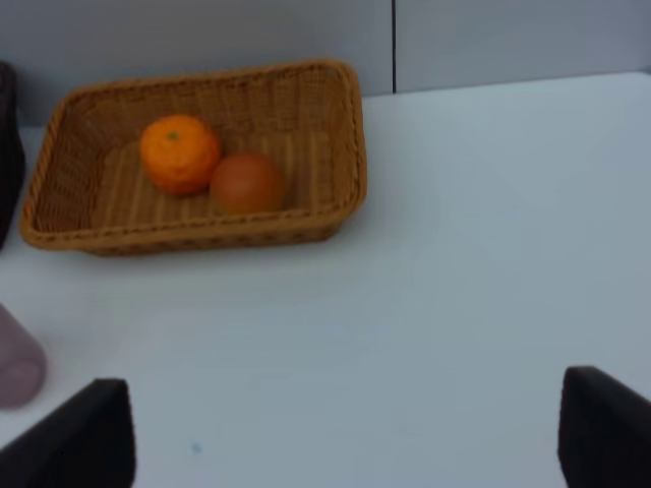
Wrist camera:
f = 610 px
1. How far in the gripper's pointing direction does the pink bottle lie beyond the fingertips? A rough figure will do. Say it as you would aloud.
thirty-one centimetres
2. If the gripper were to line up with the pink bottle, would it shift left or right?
left
